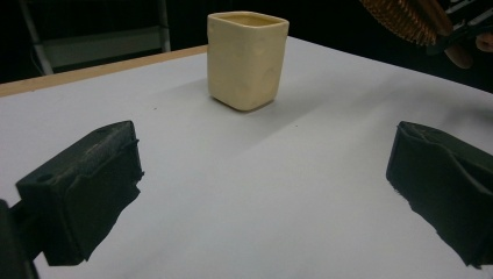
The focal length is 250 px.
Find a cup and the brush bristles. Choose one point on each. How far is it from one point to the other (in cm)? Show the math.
Cup: at (247, 57), depth ≈ 29.3 cm
Brush bristles: at (404, 18), depth ≈ 27.5 cm
Difference across the image ≈ 17.7 cm
Depth difference = 29.3 − 27.5 = 1.8 cm
Distance = √(difference across the image² + depth difference²) = √(17.7² + 1.8²) = 17.8 cm
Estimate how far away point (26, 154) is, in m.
0.239
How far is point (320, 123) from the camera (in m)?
0.336
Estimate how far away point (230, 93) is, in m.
0.329
